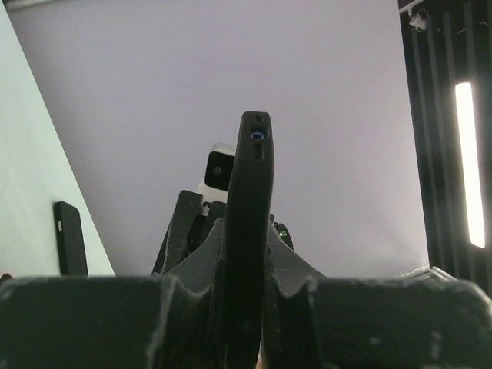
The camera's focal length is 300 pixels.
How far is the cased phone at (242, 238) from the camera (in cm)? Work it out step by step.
Actual span ≈ 1.2 cm
Edges: (225, 237), (266, 241)
Span in pixels = √((266 − 225)² + (241 − 237)²) = 41 px
Depth = focal length × actual span / span in pixels = 300 × 1.2 / 41 = 8.8 cm
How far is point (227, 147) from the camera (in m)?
0.301
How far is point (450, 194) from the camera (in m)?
2.489
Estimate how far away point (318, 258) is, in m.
0.951
